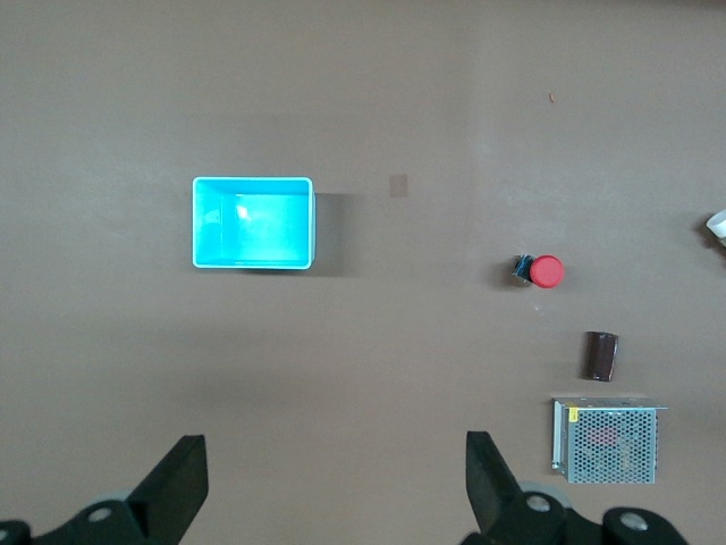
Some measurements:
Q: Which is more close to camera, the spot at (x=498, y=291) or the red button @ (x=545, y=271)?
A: red button @ (x=545, y=271)
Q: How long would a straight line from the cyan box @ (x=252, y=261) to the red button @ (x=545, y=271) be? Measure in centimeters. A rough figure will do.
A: 36
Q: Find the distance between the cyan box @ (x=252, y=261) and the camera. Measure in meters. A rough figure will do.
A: 0.57
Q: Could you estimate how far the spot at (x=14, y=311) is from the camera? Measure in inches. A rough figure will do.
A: 24
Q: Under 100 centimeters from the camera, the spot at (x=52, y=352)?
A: Yes
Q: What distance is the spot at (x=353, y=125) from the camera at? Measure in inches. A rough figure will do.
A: 23
